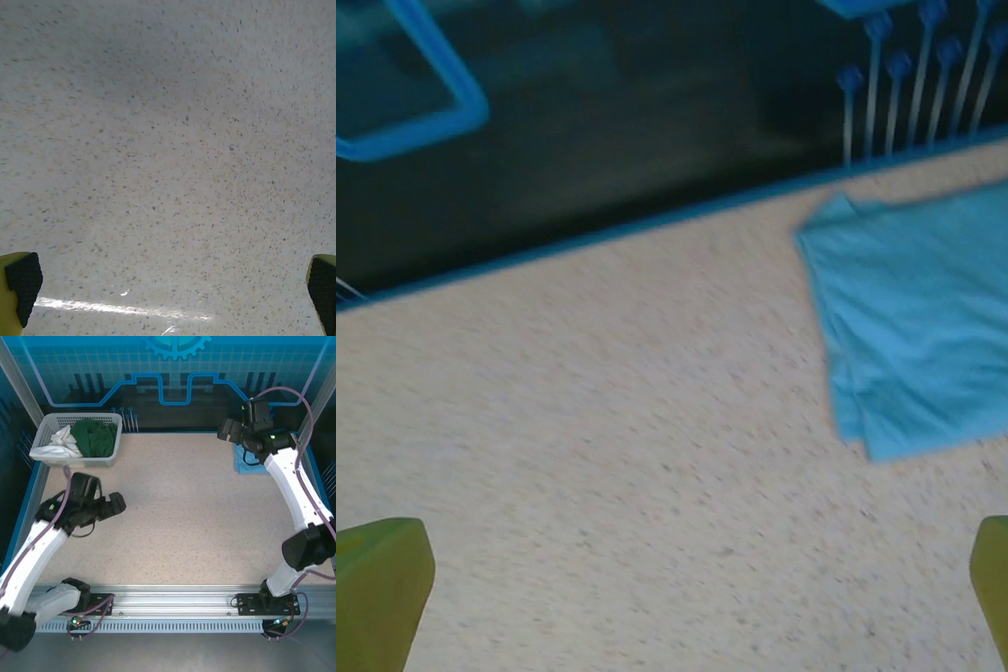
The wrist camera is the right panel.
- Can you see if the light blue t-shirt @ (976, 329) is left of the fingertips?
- No
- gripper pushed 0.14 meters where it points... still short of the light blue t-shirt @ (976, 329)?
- Yes
